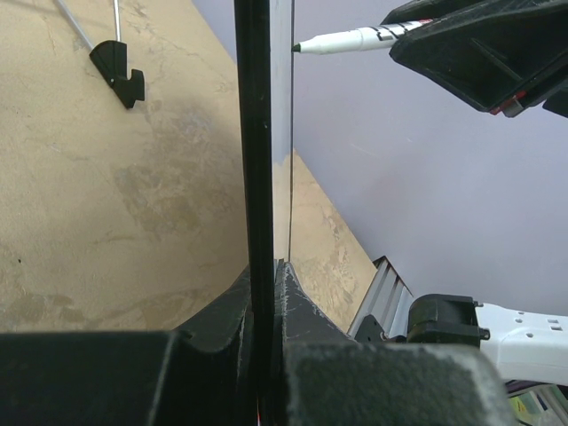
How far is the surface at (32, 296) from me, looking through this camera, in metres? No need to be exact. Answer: 0.22 metres
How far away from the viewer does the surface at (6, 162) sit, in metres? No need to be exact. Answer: 0.25 metres
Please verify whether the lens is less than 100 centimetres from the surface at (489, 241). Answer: yes
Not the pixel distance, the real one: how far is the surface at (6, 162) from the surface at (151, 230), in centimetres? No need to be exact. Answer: 11 centimetres
